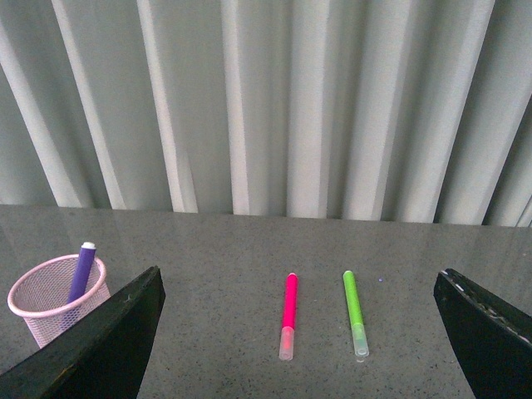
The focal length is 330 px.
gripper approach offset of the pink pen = 24.7 cm
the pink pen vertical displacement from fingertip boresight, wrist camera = 26.0 cm down
